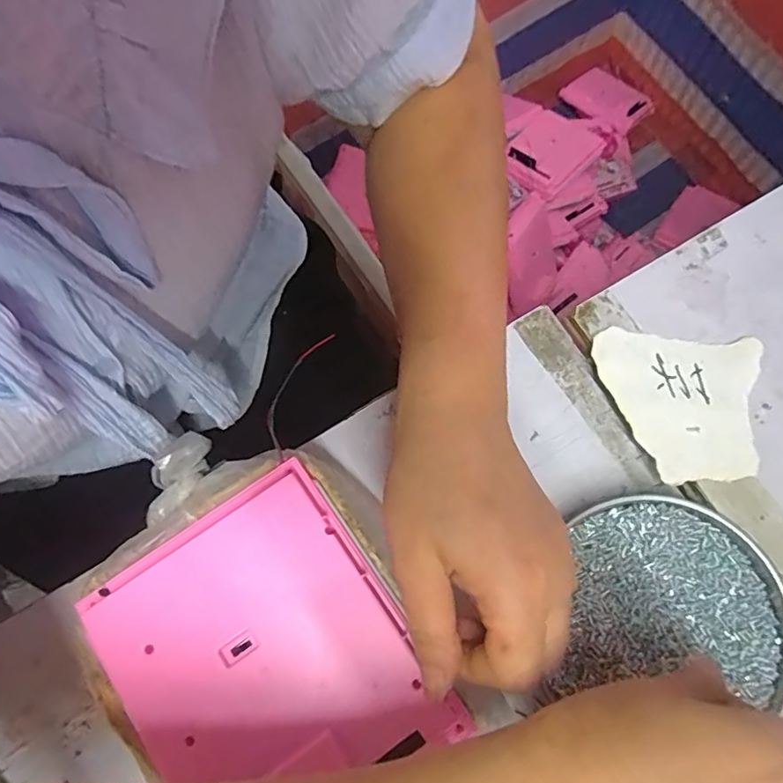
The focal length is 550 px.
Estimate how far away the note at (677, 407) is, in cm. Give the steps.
Endpoints: (590, 352), (764, 352)
Actual size ~ 10.1 cm
Size in pixels = 764 - 590 = 174 px
Distance from the camera = focal length * actual size / size in pixels = 550 * 10.1 / 174 = 31.9 cm
